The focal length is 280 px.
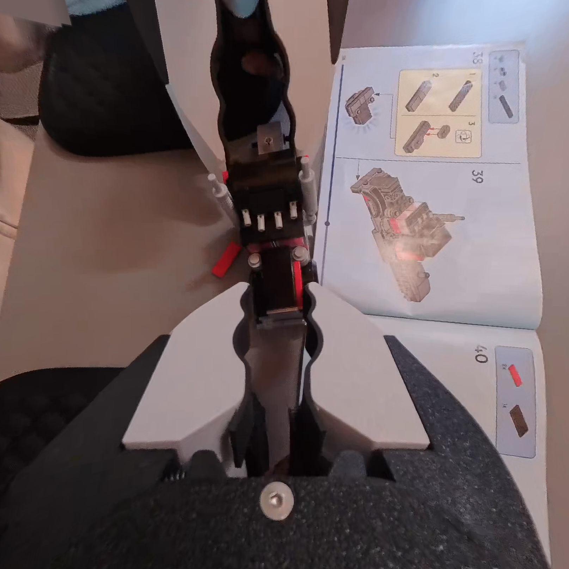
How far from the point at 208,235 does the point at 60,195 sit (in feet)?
0.40

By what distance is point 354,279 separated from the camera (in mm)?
175

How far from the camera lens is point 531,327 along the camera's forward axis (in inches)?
6.21

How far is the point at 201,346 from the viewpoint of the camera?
3.44 inches

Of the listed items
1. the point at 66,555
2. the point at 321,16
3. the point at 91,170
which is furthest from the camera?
the point at 91,170

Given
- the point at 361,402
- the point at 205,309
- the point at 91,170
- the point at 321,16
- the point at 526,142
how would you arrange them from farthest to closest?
the point at 91,170 > the point at 526,142 > the point at 321,16 > the point at 205,309 > the point at 361,402

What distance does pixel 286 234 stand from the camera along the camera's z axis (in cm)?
14.1

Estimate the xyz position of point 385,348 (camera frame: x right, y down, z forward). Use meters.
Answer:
(0.032, 0.021, 0.089)

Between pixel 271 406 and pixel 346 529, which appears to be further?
pixel 271 406

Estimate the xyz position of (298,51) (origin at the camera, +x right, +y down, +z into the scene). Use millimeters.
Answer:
(7, -110, 144)

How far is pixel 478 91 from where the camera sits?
0.20 m

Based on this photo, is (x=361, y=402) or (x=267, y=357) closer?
(x=361, y=402)

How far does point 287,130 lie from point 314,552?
22.5 cm

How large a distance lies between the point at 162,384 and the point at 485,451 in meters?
0.08

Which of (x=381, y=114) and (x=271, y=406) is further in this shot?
(x=381, y=114)

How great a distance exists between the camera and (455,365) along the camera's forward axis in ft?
0.51

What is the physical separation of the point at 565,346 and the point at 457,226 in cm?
8.7

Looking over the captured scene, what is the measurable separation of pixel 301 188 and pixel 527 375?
0.15 metres

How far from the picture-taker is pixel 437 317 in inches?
6.46

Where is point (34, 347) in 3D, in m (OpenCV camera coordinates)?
(-0.167, 0.042, 0.186)

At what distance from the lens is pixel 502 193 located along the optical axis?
0.18m

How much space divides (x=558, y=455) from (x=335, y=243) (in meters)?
0.16

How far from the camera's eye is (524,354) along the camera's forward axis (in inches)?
6.06
